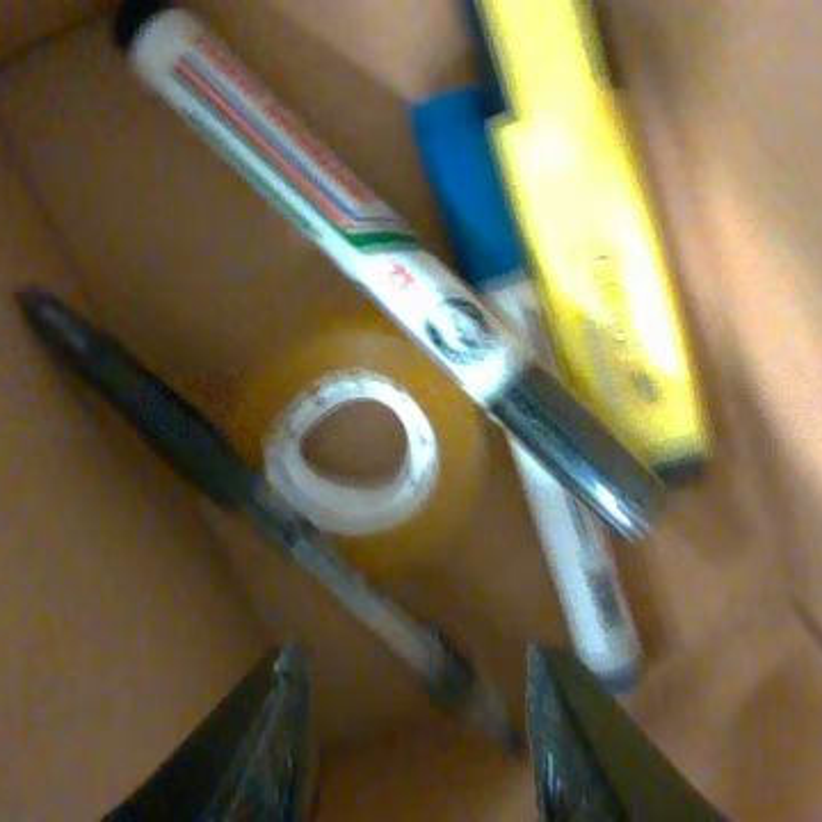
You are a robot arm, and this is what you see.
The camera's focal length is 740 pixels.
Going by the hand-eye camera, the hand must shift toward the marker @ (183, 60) up.
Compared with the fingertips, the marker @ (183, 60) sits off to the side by 1.9 in left.
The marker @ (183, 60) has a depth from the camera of 5.7 in.
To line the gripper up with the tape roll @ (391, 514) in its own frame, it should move 0.3 in left and 1.0 in down.
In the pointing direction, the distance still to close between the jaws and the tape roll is 3.1 in.
